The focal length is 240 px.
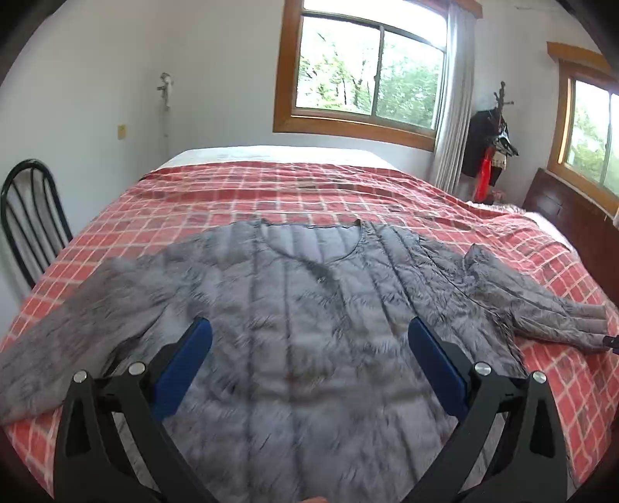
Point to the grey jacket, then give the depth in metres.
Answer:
(309, 309), 0.238 metres

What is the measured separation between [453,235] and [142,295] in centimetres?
53.7

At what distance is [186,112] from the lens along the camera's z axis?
1378mm

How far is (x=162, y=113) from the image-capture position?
1.289 meters

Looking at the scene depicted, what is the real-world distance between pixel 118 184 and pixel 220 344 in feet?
4.945

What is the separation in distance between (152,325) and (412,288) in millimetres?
295

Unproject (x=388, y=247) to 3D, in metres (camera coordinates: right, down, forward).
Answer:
(0.116, -0.010, 0.345)

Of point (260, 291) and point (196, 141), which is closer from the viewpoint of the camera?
point (260, 291)

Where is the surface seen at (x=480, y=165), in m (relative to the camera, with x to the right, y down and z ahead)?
(1.665, -0.874, 1.774)

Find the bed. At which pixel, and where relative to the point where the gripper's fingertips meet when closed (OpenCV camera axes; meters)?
[270,185], offset (-0.099, -0.202, 0.428)

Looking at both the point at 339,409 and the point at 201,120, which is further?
the point at 201,120

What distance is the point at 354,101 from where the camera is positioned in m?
1.681

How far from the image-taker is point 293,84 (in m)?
1.467

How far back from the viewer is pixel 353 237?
1.227ft

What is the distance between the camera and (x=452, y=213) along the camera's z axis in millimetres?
532

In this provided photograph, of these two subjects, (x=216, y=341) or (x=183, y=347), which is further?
(x=216, y=341)

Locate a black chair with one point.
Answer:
(27, 216)

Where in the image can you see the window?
(368, 69)

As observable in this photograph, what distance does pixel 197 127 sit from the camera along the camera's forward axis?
1479 millimetres

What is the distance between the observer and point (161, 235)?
1.168 ft

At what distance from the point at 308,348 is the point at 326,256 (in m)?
0.150
